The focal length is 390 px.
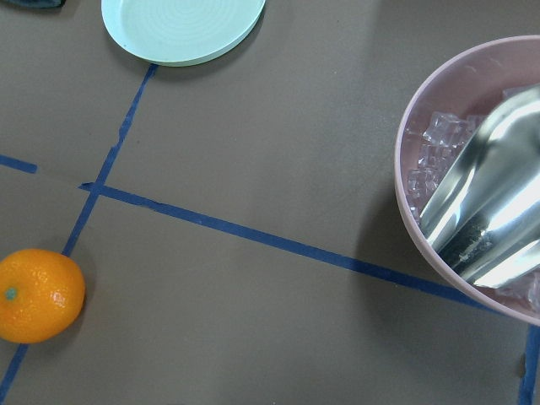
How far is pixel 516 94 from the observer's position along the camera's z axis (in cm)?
26.8

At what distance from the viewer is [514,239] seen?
26.1cm

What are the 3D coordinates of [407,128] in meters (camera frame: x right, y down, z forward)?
(0.098, -0.052, 0.280)

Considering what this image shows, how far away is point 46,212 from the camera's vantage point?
0.384m

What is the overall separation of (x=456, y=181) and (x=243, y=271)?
0.611ft

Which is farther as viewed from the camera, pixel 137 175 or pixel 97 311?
pixel 137 175

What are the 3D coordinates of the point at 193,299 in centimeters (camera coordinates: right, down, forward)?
(-6.8, 8.7, 34.3)

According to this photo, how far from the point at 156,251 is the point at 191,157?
0.097 meters

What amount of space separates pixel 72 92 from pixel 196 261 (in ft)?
0.783

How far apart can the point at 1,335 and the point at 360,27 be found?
43.4 centimetres

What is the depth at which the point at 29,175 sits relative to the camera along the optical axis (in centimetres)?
39.9

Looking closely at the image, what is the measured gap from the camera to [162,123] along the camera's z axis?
399 millimetres

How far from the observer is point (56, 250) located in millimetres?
371

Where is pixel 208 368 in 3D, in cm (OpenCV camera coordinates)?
(-5.2, 13.9, 32.5)

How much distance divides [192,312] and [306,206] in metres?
0.138

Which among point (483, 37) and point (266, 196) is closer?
point (266, 196)

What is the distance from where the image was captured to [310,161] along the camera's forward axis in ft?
1.210

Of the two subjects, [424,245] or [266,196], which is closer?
[424,245]

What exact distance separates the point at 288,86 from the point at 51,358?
33.4cm

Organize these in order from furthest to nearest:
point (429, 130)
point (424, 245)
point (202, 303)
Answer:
point (202, 303) > point (429, 130) > point (424, 245)

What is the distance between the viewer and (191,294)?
34.5 cm

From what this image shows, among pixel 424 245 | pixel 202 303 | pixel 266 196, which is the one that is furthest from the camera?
pixel 266 196

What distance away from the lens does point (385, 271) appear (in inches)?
13.07
